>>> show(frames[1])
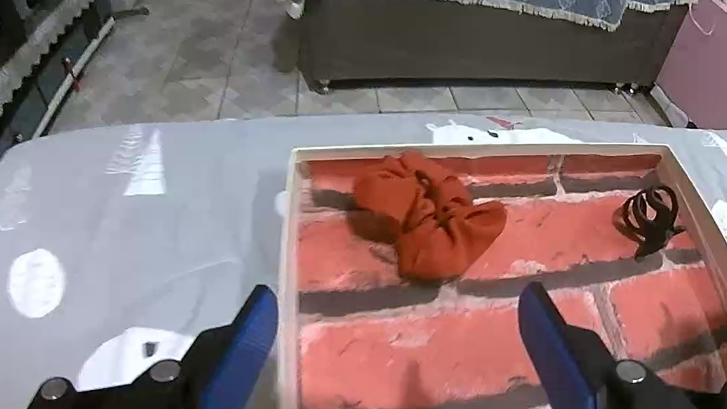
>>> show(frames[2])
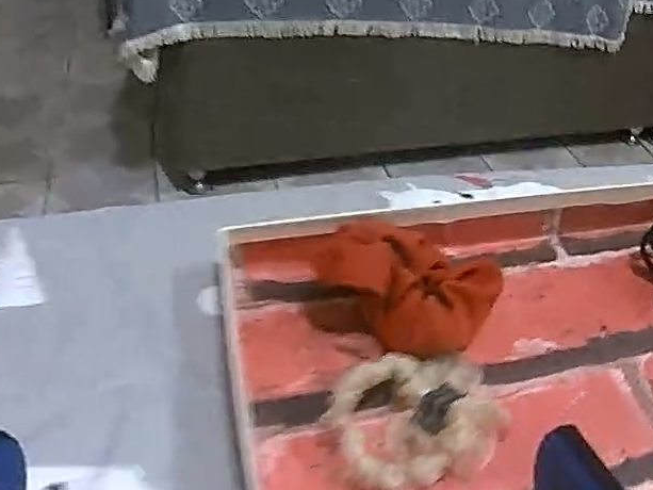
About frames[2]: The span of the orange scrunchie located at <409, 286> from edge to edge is 9.2 centimeters.
